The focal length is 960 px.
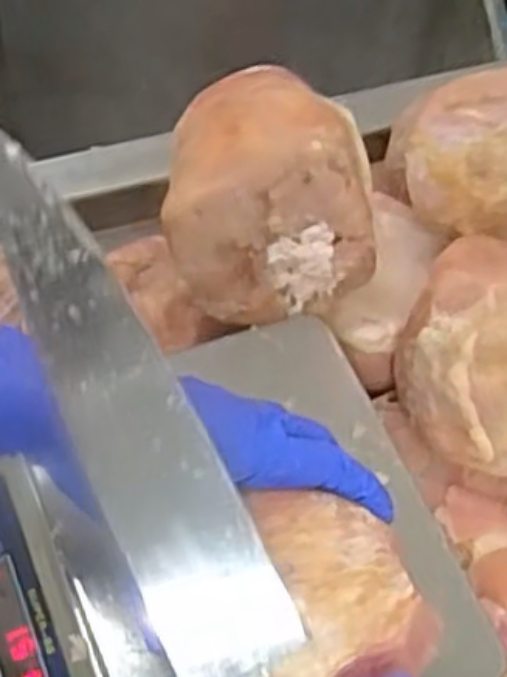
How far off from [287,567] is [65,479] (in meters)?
0.093

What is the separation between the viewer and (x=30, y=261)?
323mm

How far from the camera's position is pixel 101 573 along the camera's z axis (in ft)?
1.509

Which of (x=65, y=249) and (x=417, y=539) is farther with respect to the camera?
(x=417, y=539)

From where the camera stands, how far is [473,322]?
1.791 feet

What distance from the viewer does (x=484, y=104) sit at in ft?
1.937

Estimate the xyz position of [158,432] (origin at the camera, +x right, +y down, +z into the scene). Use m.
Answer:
(-0.034, 0.034, 0.340)

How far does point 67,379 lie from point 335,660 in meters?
0.142

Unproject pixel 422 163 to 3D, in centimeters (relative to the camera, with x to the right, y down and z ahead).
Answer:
(9.9, -10.1, 58.9)

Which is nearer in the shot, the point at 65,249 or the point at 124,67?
the point at 65,249

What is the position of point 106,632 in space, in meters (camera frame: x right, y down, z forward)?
(-0.072, 0.144, 0.457)

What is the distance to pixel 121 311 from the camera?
0.329 metres

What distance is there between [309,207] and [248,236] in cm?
3.7

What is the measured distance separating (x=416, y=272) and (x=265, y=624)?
32.1 centimetres

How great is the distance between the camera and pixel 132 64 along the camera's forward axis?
55.13 inches

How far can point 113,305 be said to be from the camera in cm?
32.8

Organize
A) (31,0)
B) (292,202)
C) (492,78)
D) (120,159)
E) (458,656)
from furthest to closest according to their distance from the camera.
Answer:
1. (31,0)
2. (120,159)
3. (492,78)
4. (292,202)
5. (458,656)

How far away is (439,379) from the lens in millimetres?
564

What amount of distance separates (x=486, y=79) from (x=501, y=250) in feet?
0.332

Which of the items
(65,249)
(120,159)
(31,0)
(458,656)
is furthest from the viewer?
(31,0)

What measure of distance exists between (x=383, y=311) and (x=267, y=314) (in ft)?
0.281

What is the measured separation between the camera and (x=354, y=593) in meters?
0.365
